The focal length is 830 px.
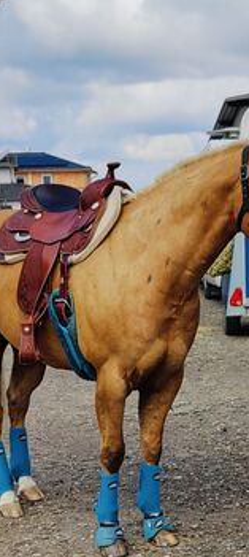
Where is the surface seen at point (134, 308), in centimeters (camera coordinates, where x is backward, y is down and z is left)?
(-421, 15, -5)

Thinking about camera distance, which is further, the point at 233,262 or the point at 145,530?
the point at 233,262

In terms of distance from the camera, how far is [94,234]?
451 cm

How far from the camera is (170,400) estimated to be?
14.6ft

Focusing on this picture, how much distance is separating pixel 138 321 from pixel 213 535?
1.34 metres

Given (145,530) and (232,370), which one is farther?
(232,370)

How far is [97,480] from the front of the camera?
5.69 metres

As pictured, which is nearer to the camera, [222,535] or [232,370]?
[222,535]

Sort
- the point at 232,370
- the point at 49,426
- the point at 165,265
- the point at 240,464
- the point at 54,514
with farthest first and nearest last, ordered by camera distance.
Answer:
the point at 232,370
the point at 49,426
the point at 240,464
the point at 54,514
the point at 165,265

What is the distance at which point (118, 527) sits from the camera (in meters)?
4.40

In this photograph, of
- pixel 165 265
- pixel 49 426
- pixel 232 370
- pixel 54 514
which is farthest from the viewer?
pixel 232 370

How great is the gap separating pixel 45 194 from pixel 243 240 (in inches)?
248

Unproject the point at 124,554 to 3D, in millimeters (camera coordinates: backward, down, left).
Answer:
(-4332, 1440, 0)

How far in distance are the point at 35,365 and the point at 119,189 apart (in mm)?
1456

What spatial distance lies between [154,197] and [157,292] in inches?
21.8

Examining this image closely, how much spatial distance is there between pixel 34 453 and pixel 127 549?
220cm

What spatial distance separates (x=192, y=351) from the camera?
11279 mm

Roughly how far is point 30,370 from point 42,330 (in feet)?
2.54

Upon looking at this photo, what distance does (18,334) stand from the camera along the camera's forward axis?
487 centimetres

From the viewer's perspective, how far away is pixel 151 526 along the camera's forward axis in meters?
4.48

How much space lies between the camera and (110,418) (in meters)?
4.25

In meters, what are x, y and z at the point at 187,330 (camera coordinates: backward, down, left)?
(-4.36, 0.27, -0.33)

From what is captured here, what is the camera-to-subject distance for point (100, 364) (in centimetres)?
434
